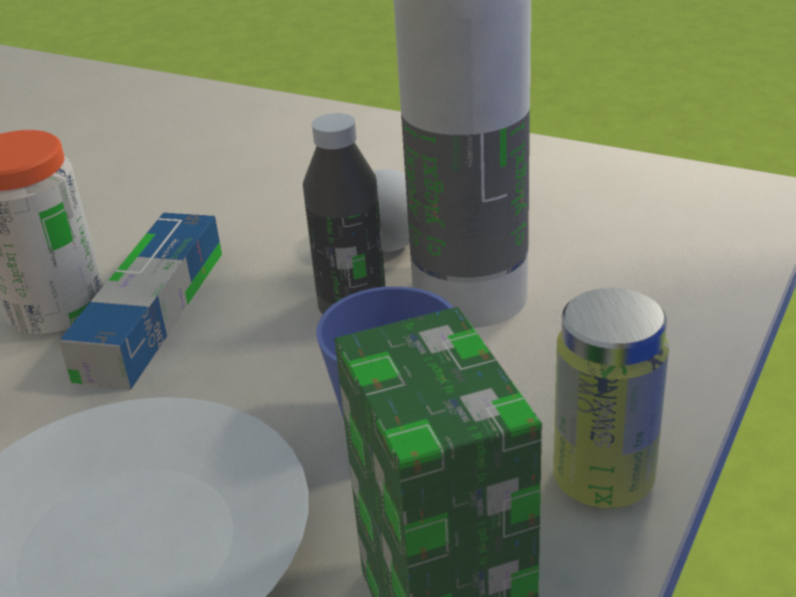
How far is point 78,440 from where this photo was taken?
0.67 metres

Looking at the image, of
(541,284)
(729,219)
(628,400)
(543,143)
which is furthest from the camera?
(543,143)

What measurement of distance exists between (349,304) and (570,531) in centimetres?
19.2

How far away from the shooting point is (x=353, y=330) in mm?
670

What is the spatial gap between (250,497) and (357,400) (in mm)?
183

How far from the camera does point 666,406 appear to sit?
2.248ft

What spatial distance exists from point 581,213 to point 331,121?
0.886 ft

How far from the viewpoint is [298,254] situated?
870 mm

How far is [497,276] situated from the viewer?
749 mm

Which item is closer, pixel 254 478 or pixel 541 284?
pixel 254 478

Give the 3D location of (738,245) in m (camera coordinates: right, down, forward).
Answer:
(0.272, -0.042, 0.840)

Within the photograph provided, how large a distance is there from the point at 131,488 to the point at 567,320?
0.29 metres

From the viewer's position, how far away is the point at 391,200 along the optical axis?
0.82m

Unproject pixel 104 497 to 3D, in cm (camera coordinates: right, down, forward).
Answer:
(-17.9, 12.1, 64.2)

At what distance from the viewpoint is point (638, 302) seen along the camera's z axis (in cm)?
57.4

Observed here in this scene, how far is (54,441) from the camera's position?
26.18 inches

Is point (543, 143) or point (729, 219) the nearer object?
point (729, 219)
